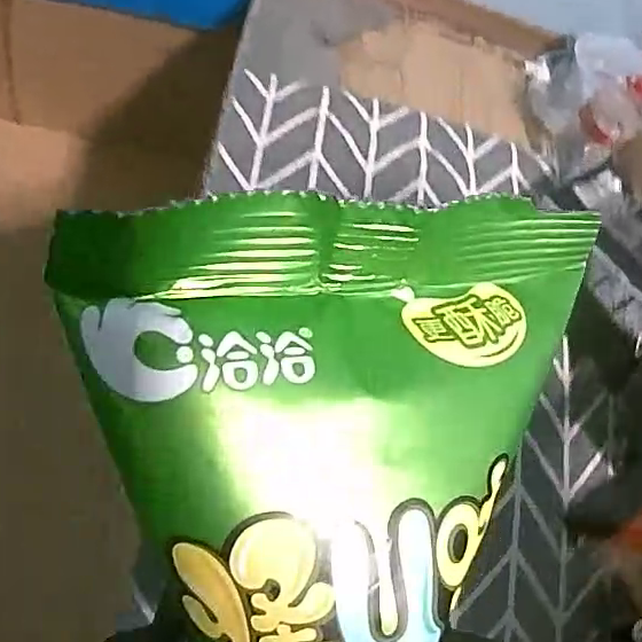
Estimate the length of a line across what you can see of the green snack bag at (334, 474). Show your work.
Real span: about 5.3 cm
Edges: (82, 385), (488, 528)
Span in the image = sqrt((488 - 82)^2 + (528 - 385)^2) = 430 px
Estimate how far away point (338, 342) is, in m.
0.078
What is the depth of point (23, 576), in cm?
23.4
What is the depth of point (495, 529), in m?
0.290
